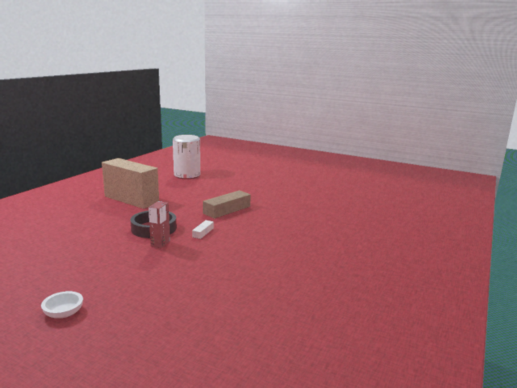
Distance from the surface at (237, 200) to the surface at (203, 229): 15 cm
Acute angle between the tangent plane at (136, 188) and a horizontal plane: 90 degrees
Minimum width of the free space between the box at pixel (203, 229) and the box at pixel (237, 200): 5 cm
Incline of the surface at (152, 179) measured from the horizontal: 90 degrees
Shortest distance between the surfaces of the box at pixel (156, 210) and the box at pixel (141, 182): 17 cm
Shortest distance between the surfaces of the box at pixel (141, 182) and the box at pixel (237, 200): 13 cm
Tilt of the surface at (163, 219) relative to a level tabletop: 90 degrees
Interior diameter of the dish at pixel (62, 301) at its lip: 4 cm
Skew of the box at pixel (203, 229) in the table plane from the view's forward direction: 21 degrees
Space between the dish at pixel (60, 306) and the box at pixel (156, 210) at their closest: 20 cm
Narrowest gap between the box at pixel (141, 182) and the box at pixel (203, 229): 18 cm
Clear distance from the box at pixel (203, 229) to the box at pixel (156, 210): 5 cm
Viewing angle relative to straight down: 71 degrees
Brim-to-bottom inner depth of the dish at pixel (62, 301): 1 cm
